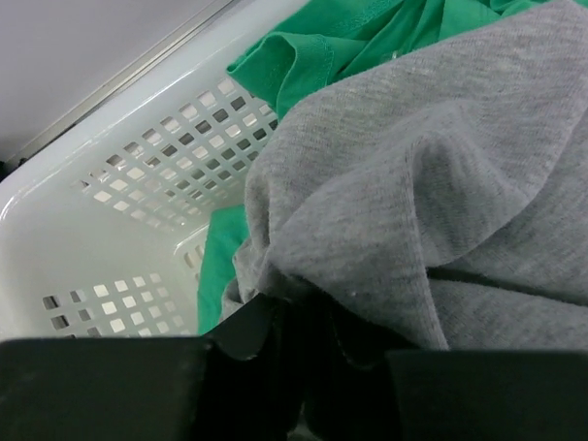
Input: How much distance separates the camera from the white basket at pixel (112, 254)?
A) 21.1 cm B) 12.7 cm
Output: A
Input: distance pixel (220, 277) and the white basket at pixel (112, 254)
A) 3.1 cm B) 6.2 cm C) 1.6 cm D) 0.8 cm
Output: B
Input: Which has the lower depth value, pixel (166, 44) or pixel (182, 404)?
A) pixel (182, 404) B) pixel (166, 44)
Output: A
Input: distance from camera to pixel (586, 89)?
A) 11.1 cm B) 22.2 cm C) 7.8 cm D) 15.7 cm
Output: A
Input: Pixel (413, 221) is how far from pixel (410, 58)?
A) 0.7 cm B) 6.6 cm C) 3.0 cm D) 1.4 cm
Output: B
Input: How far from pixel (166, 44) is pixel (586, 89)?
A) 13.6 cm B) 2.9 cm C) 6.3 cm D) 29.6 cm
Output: D
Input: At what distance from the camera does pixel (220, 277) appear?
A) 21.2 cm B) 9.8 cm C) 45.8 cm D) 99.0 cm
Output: A
